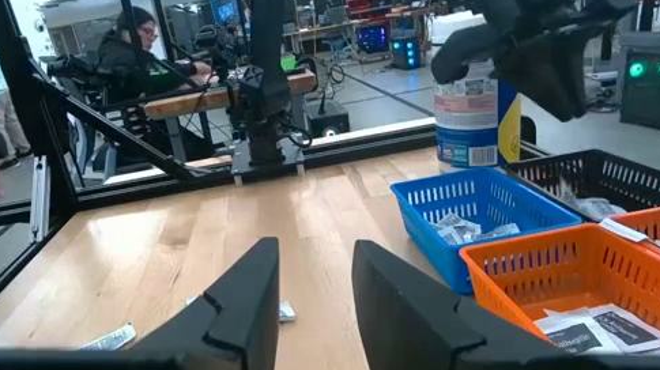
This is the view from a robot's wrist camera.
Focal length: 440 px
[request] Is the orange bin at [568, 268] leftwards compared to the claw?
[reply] no
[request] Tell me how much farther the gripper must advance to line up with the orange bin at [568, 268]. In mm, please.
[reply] 223mm
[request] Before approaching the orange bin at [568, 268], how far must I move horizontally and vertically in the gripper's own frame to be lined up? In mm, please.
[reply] right: 231mm, then down: 129mm
